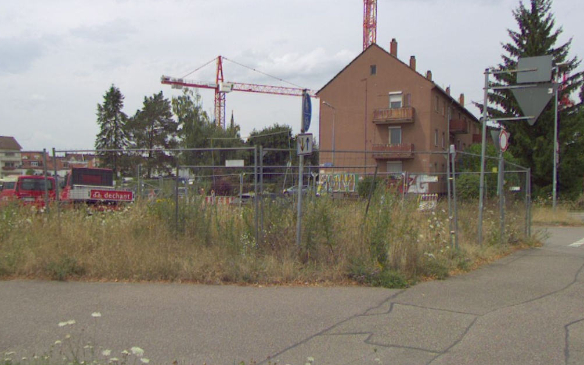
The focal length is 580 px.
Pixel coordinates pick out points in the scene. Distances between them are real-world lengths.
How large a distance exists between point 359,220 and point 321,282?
6.45 ft

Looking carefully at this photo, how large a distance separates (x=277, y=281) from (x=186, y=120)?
201 ft

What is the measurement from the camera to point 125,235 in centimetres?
848

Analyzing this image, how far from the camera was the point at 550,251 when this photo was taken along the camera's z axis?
42.3 feet

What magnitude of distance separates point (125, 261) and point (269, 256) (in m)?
2.17

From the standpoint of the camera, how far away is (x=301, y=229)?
383 inches

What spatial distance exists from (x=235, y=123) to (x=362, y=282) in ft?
190

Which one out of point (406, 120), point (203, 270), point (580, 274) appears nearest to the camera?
point (203, 270)

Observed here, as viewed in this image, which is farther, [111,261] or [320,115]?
[320,115]

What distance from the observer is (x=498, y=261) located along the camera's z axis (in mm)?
10918

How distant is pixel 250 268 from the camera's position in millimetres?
8387

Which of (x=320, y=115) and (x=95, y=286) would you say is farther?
(x=320, y=115)

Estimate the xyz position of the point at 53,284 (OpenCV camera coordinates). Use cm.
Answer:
(-330, 136, 757)

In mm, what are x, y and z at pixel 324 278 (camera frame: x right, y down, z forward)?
(444, 1347, 8490)

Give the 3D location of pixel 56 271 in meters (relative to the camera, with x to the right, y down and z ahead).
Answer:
(-3.49, 1.26, 8.13)

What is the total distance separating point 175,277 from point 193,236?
1.29 m

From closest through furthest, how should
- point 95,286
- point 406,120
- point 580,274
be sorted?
point 95,286 → point 580,274 → point 406,120

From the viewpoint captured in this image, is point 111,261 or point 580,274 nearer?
point 111,261

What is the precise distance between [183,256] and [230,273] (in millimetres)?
952

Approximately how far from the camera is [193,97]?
70.1 metres

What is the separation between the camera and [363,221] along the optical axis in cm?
982

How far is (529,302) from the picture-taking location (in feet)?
25.6

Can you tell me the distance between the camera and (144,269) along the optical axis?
829 centimetres
